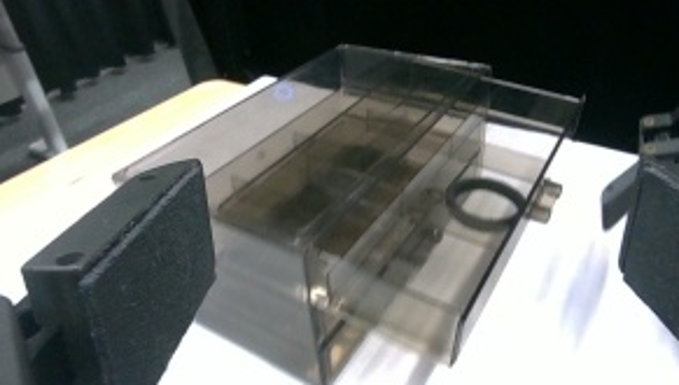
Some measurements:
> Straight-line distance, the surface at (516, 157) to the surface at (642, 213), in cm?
The distance is about 31.5 centimeters.
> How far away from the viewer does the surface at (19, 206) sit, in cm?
47.2 centimeters.
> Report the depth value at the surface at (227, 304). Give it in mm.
Its depth is about 287 millimeters.
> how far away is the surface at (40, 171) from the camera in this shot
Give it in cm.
52.6 centimeters.
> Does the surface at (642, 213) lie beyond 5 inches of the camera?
No.
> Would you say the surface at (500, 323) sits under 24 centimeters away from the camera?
No.
